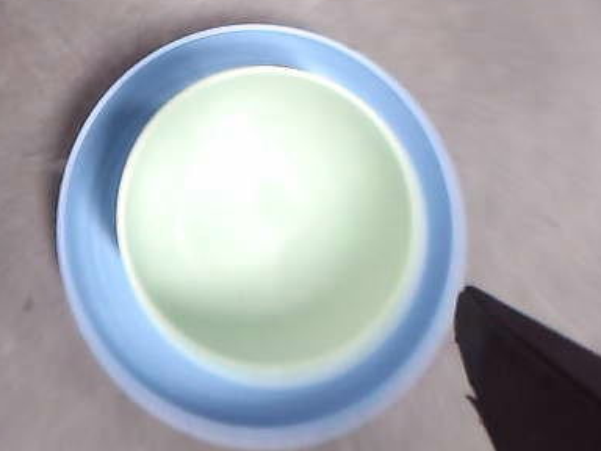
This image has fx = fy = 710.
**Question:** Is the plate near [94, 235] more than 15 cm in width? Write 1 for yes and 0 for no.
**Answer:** 1

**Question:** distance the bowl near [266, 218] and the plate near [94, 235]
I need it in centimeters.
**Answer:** 8.7

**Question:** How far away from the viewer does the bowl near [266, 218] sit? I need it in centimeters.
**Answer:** 36.2

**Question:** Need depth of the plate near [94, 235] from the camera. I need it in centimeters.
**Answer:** 34.2

